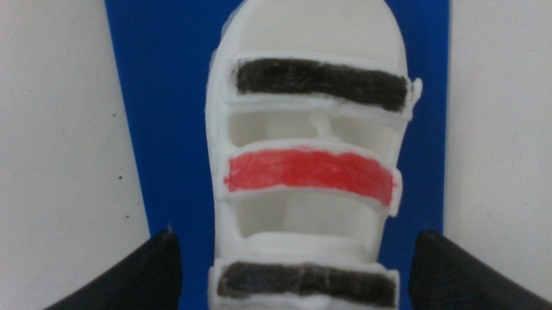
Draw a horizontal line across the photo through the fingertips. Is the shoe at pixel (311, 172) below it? No.
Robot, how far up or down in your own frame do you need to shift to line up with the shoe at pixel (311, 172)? Roughly 0.037 metres up.
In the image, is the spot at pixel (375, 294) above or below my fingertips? The spot at pixel (375, 294) appears below the fingertips in the image.
